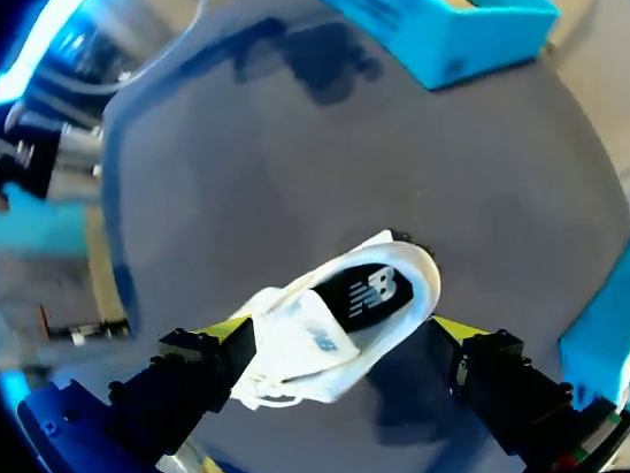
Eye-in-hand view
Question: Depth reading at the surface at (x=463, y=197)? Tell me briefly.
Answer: Somewhere near 9.6 in.

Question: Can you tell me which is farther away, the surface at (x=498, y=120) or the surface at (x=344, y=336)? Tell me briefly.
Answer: I think the surface at (x=498, y=120).

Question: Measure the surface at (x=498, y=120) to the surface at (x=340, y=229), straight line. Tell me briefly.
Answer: roughly 10.7 in

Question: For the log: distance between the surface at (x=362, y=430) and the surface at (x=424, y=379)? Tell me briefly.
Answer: approx 4.5 in

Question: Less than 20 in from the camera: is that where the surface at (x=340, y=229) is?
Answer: yes

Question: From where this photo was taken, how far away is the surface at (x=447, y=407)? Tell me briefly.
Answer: The camera is 8.7 in from the surface at (x=447, y=407).

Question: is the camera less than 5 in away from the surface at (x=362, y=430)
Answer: no

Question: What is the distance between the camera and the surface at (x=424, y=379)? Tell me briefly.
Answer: 9.2 in from the camera.

